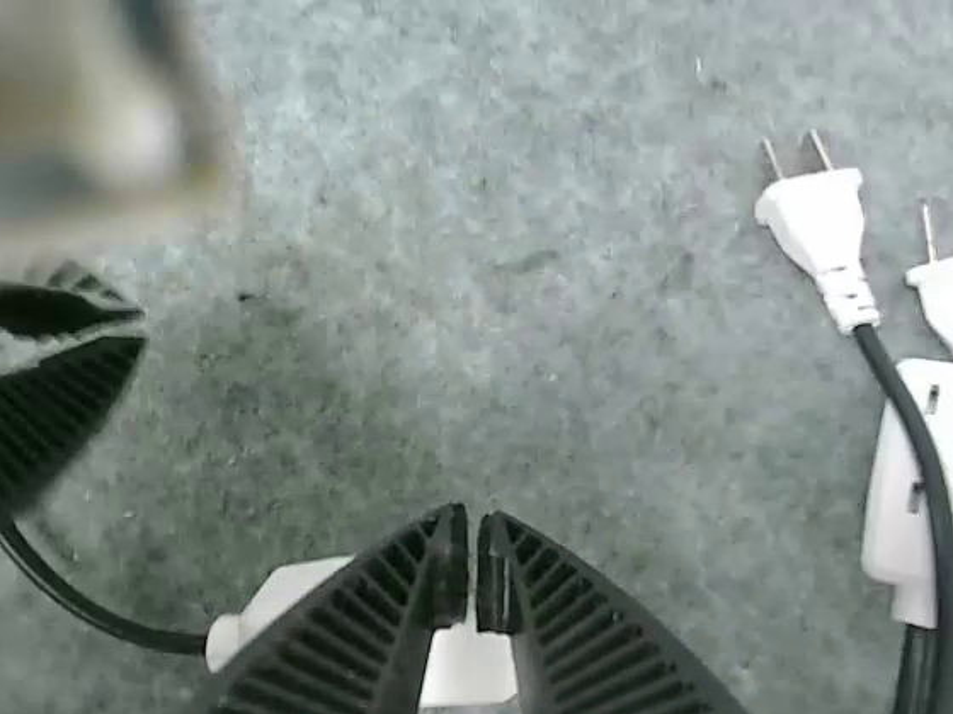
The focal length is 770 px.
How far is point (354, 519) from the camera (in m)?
0.17
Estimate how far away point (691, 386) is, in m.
0.18
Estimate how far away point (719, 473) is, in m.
0.18
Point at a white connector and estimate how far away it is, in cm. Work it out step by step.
Pixel: (814, 213)
Edge pixels: (777, 239), (863, 228)
Apparent size = √((863 − 777)² + (239 − 228)²) = 87 px
Real size ≈ 2.0 cm
Distance from the camera = focal length × real size / apparent size = 770 × 2.0 / 87 = 17.7 cm
